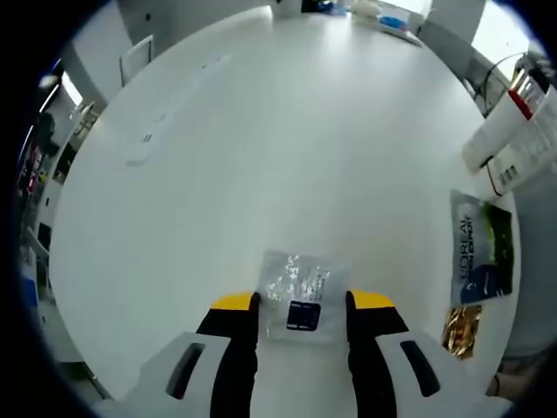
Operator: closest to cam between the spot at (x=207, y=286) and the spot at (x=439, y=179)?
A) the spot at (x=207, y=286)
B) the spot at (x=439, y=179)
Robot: A
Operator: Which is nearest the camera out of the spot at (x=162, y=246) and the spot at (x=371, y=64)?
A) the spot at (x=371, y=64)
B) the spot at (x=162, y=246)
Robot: B
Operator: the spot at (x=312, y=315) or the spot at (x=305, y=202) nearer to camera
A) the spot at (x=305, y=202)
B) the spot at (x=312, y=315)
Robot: B
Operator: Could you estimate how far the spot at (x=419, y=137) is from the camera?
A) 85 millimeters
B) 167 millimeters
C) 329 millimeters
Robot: B
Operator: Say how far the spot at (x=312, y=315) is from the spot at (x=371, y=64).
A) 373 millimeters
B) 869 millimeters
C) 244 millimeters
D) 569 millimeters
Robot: A
